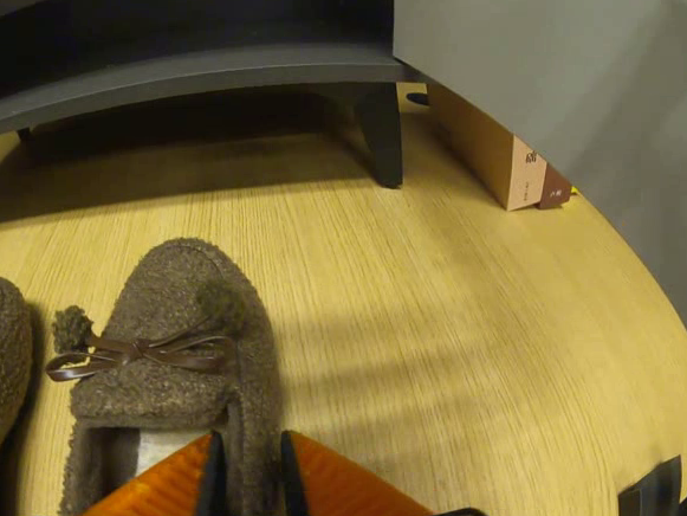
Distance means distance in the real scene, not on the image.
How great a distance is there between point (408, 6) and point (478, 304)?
0.230m

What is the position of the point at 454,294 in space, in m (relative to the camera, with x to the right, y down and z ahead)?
(0.081, 0.028, 0.261)

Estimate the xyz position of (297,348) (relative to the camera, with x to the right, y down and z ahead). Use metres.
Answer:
(-0.026, 0.061, 0.219)

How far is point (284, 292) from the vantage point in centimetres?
24.8

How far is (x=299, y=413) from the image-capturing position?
19.0cm

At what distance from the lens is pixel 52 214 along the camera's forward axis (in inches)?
11.12

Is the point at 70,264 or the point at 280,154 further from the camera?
the point at 280,154

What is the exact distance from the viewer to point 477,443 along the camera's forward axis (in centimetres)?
18.5

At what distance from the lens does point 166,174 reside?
334 millimetres

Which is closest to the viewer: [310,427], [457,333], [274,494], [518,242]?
[274,494]

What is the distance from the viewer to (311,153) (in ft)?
1.235

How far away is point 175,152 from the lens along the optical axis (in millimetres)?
367

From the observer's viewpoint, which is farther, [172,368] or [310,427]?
[310,427]

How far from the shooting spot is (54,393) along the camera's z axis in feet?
0.549

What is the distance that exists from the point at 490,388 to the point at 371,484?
13.9 cm

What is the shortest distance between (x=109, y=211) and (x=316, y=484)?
31.0 cm

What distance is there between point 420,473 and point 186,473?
130 millimetres

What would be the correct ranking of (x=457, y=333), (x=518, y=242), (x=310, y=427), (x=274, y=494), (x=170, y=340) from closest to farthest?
(x=274, y=494) → (x=170, y=340) → (x=310, y=427) → (x=457, y=333) → (x=518, y=242)

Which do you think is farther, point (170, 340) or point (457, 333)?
point (457, 333)

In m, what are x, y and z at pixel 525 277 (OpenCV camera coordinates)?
(0.149, 0.017, 0.281)

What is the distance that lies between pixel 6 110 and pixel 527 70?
1.166 ft

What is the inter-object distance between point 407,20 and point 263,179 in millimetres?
206

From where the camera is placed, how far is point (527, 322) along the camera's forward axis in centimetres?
24.9
